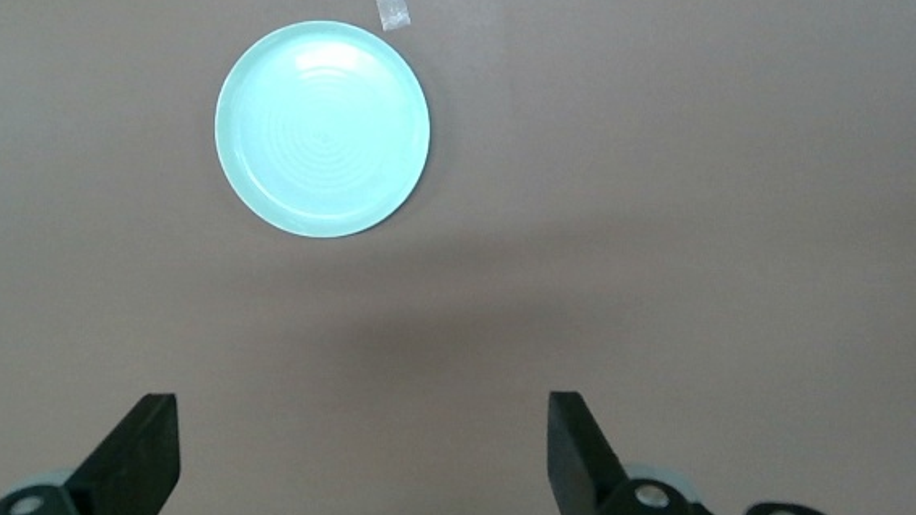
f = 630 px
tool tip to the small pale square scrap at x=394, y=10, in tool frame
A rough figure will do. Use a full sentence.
Measured from the fingertips in the gripper frame, the small pale square scrap at x=394, y=10 lies 0 centimetres to the right, 17 centimetres up and 39 centimetres forward.
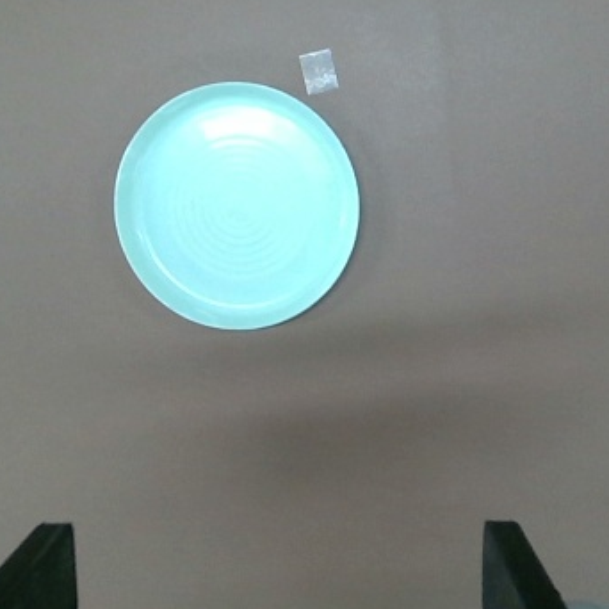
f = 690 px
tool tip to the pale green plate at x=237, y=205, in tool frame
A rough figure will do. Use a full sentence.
Measured from the fingertips in the gripper frame, the pale green plate at x=237, y=205 lies 6 centimetres to the left, 8 centimetres up and 37 centimetres forward.
